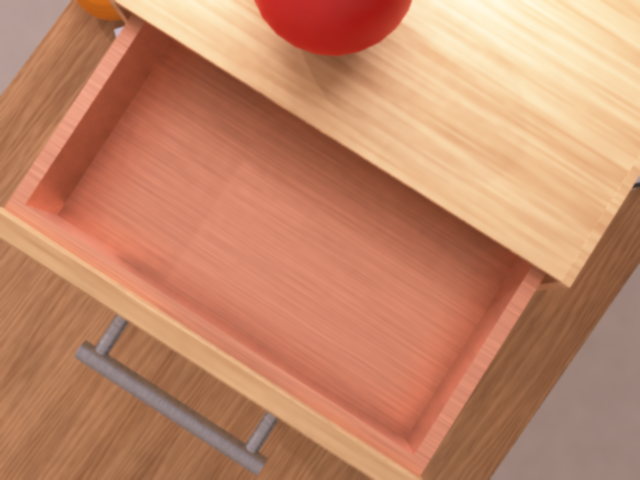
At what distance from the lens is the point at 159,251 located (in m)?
0.555

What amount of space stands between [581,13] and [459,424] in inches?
19.13

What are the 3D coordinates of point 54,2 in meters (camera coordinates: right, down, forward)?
(-0.499, -0.446, 1.836)

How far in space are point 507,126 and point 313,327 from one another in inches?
6.29

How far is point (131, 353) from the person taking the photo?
2.911ft

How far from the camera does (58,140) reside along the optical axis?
0.501 meters

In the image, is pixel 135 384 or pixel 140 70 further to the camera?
pixel 140 70

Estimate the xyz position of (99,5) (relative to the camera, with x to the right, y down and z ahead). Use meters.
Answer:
(-0.193, -0.205, 0.855)

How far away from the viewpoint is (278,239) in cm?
55.5

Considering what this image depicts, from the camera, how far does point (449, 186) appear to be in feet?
1.562

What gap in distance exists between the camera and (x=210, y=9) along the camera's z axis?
48.3cm

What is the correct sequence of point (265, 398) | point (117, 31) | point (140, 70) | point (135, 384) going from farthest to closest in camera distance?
point (117, 31) → point (140, 70) → point (135, 384) → point (265, 398)

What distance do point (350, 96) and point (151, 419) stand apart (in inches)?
19.48

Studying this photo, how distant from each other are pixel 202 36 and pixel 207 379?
0.464 metres

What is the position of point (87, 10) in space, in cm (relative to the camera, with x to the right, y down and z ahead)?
(-20.7, -20.4, 86.9)

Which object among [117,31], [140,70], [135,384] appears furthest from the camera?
[117,31]

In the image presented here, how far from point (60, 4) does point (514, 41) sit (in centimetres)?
151.5

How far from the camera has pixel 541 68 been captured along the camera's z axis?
18.88 inches

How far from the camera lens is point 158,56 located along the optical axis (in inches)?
21.96

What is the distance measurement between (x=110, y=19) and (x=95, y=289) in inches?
18.09

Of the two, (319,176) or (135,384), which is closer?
(135,384)

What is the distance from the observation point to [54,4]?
6.022 ft

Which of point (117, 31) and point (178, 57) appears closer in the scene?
point (178, 57)
